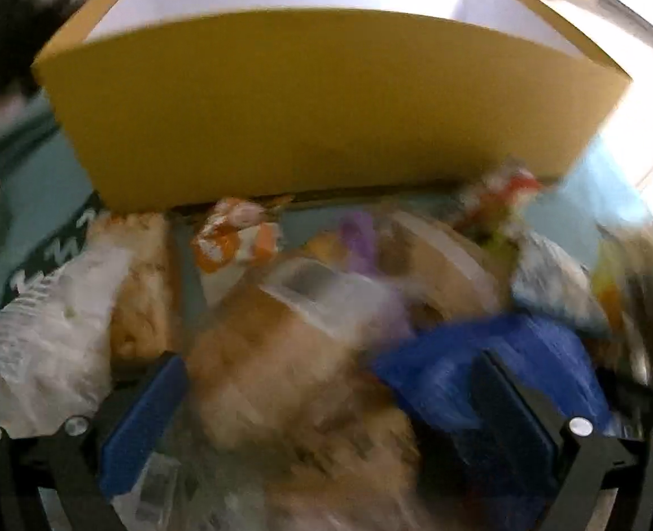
Report the depth value at the spot at pixel (254, 271).
Answer:
5.8 in
Of the spot at pixel (555, 126) and the spot at pixel (307, 0), is the latter farther from the camera? True or false?
Answer:
true
For this image, is the spot at pixel (500, 123) less than 7.5 in away from the camera? True or false?
Answer:
true
Can you tell me which is farther away, the spot at pixel (394, 316) or the spot at pixel (132, 82)?
Answer:
the spot at pixel (394, 316)
In this picture, how far from the camera is the spot at pixel (525, 323)?
Answer:
4.8 in
Checking: how far is the spot at pixel (132, 82) from the spot at pixel (555, 126)?
Answer:
8.3 in
